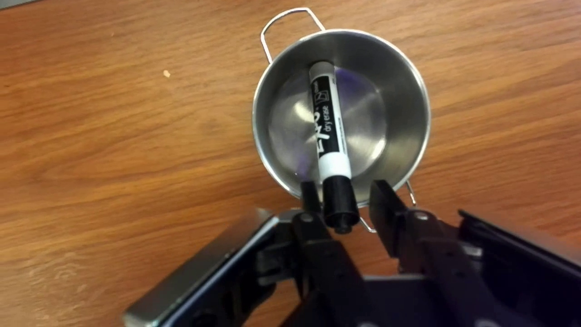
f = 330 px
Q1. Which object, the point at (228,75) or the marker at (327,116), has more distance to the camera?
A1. The point at (228,75).

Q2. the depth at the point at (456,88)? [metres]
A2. 0.242 m.

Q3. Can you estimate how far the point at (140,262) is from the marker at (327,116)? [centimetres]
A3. 18.1 cm.

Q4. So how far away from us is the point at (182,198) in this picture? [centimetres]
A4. 24.8 cm.

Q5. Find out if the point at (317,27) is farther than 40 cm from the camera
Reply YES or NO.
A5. NO.

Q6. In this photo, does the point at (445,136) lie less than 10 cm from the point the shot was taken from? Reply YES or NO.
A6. NO.

